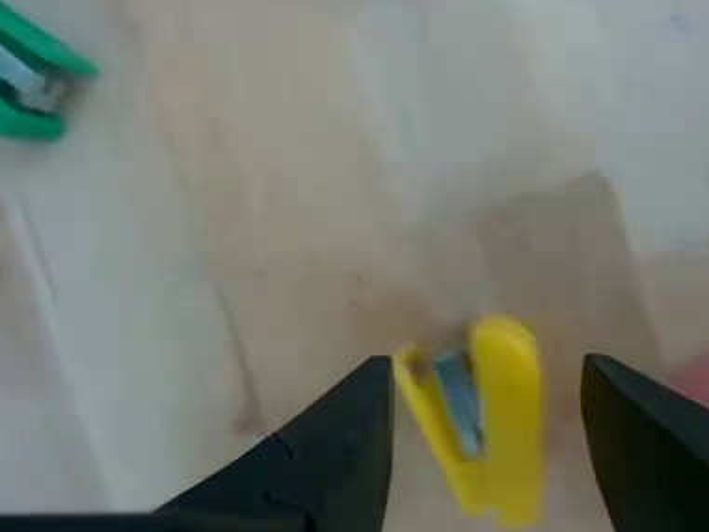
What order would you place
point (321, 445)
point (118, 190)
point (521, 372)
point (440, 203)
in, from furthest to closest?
point (118, 190) > point (440, 203) > point (521, 372) > point (321, 445)

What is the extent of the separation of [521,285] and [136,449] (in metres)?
0.099

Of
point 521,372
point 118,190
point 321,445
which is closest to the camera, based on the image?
point 321,445

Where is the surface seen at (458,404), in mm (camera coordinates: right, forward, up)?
(20, 115, -27)

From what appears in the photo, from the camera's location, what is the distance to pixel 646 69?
4.41 inches

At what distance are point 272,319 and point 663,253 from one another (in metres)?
0.084

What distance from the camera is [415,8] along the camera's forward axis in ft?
0.408

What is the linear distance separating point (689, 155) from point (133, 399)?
0.440 ft

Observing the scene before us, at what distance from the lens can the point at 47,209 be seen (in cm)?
15.2

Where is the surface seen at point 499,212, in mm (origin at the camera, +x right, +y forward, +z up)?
(30, 123, 11)

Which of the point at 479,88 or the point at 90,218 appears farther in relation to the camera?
the point at 90,218

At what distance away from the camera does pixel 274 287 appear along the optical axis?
13.8 cm

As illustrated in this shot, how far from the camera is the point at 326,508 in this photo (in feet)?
0.213

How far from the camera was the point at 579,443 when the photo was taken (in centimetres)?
12.1

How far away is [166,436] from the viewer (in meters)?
0.149

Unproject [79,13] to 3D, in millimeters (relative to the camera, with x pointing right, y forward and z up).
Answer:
(-60, 146, 56)

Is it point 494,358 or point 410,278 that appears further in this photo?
point 410,278

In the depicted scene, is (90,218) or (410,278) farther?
(90,218)

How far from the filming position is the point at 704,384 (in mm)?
108

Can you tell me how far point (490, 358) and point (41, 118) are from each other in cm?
11.0

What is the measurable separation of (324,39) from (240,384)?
78mm

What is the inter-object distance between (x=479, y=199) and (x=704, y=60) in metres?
0.051

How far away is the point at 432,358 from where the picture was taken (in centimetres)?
12.8
